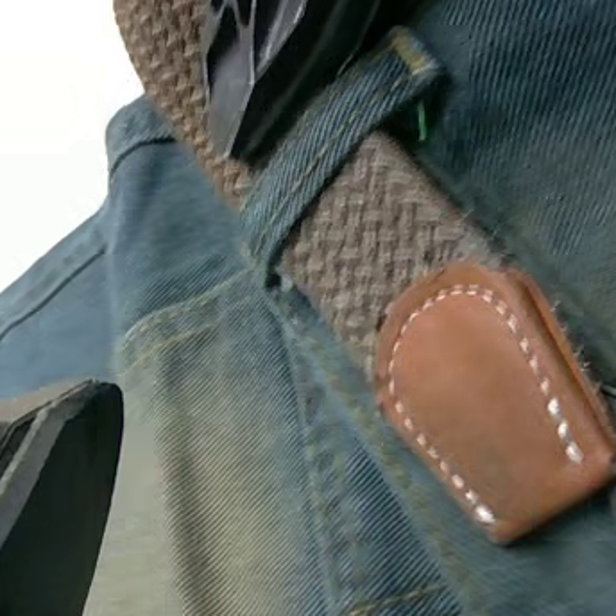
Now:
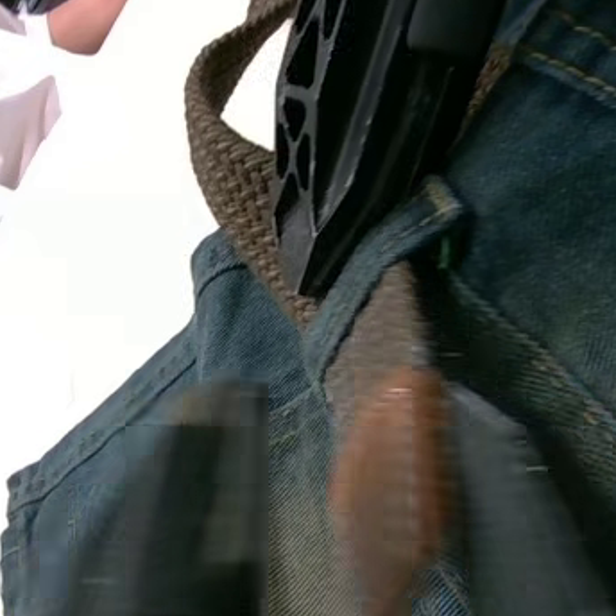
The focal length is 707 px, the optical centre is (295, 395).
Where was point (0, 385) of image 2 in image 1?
out of view
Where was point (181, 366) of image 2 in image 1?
[88, 254]
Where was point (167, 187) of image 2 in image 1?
[80, 57]
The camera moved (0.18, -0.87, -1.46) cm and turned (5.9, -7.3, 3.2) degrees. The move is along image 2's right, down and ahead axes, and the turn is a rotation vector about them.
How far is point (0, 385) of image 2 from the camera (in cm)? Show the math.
In image 1: out of view, so can't triangulate
Depth ≈ 44.3 cm
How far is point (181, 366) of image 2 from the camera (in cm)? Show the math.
In image 1: (88, 254)
Lens distortion: small
With the camera's turn undone = (88, 254) rotated by (-5.9, 7.3, -3.2) degrees = (180, 340)
Parallax in y = 340 - 366 = -26 px
Pixels from centre = 340 - 395 = -55 px
Depth = (focal length × move down - pixels from centre × move ahead) / parallax = (707 × (-0.87) - (-55) × (-1.46)) / (-26) = (-615.09 - 80.3) / (-26) = -695.39 / (-26) = 26.7 cm
